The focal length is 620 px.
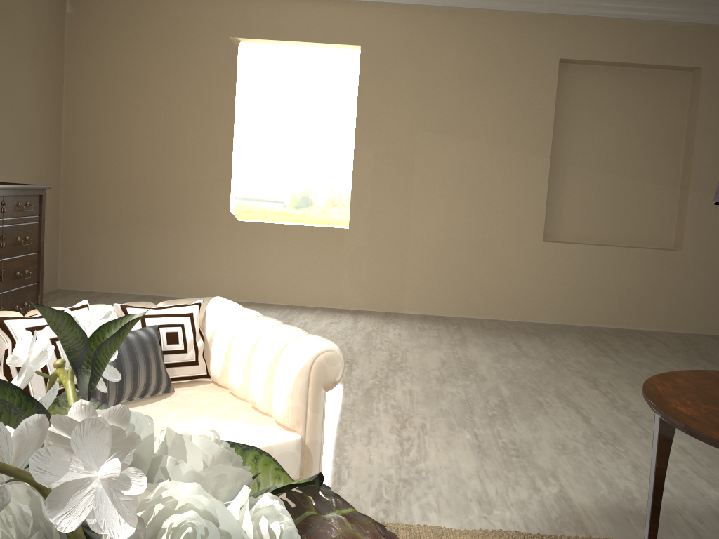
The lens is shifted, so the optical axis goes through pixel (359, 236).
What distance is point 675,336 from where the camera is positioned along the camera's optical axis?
448cm

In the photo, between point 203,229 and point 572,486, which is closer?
point 572,486

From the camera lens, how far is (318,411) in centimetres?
147

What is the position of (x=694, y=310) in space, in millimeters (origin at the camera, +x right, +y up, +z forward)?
(2489, -553, 4625)

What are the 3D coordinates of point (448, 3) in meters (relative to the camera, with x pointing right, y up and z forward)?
(0.64, 1.67, 4.46)

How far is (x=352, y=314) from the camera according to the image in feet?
14.8

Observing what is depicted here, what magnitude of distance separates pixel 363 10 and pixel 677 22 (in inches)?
88.5

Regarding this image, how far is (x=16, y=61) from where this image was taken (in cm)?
396

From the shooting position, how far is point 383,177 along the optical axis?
181 inches

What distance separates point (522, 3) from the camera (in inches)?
175

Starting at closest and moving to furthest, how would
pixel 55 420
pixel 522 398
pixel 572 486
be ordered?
1. pixel 55 420
2. pixel 572 486
3. pixel 522 398

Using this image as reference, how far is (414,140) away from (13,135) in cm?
269

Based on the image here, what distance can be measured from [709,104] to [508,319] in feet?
6.99

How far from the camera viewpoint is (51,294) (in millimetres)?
4486

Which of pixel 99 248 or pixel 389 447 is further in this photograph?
pixel 99 248

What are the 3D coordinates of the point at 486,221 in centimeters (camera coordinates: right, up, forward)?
(94, 11, 460)

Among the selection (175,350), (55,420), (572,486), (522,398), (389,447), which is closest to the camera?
(55,420)

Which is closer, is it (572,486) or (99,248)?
(572,486)

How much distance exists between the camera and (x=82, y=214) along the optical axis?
4654 mm

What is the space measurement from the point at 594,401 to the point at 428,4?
2.95 metres

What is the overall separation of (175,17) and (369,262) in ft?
7.50

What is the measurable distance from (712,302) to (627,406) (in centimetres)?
225

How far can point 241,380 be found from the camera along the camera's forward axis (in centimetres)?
162
